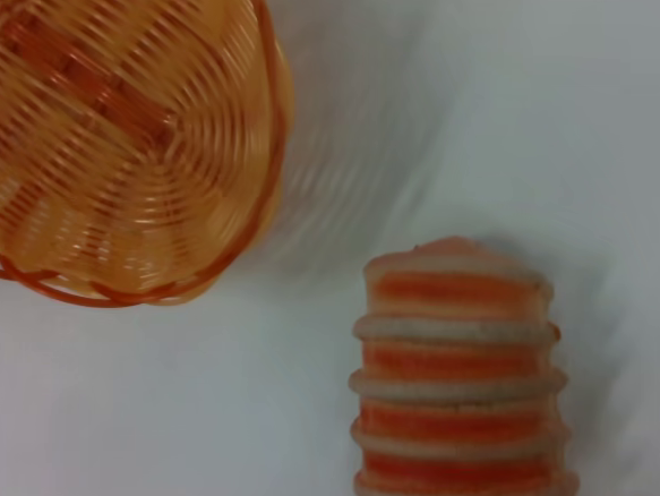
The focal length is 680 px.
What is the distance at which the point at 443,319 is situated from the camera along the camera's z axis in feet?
0.60

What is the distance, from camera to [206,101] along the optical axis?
0.22 meters

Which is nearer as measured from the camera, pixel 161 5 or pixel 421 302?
pixel 421 302

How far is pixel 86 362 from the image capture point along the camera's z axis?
0.24 meters

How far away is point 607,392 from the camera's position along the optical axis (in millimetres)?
204

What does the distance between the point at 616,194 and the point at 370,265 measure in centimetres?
7.7

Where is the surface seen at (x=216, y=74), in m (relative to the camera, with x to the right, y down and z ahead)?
(-0.036, -0.055, 0.220)

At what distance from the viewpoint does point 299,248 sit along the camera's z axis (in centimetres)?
22.9

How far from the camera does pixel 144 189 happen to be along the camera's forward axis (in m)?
0.23

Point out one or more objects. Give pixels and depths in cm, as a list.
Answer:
- basket (105, 128): 23.0 cm
- bread (461, 376): 17.9 cm

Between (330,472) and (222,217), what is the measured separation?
89mm

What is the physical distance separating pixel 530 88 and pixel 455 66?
0.02 meters

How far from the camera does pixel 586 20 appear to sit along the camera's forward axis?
211 millimetres

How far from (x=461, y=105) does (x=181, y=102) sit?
3.54 inches

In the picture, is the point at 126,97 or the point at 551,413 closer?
the point at 551,413

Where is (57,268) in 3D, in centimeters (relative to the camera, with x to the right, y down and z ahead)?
(-8.1, 0.6, 20.7)

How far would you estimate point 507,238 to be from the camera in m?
0.21
